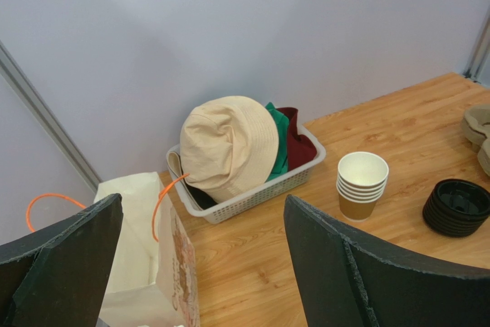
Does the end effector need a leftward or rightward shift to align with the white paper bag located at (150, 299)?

Left.

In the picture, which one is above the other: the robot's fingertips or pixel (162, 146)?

Pixel (162, 146).

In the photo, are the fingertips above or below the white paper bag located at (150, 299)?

Above.

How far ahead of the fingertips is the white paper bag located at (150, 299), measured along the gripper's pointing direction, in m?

0.036 m.

